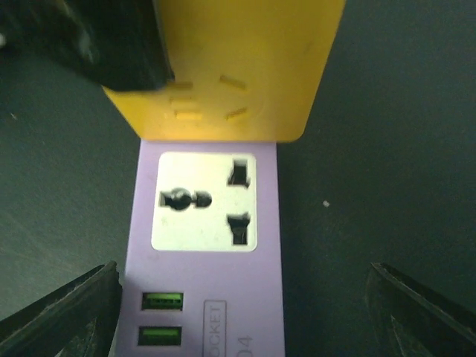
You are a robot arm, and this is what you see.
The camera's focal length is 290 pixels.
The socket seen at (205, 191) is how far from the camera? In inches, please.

3.9 inches

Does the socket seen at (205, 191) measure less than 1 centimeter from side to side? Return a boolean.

False

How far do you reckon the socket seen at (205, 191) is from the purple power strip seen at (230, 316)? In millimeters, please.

40 millimeters

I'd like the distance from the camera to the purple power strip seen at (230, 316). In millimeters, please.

87 millimeters

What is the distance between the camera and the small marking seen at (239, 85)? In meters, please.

0.075 meters

